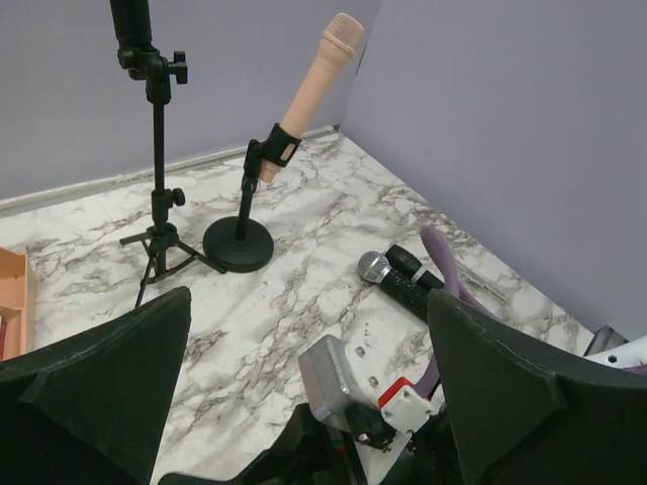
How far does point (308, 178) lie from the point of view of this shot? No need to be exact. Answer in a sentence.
It's roughly 83 centimetres from the lens.
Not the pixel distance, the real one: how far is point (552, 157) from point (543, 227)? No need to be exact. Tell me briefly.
Around 14 centimetres.
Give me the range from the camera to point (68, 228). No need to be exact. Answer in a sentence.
It's roughly 57 centimetres from the lens.
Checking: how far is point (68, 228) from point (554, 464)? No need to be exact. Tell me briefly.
roughly 66 centimetres
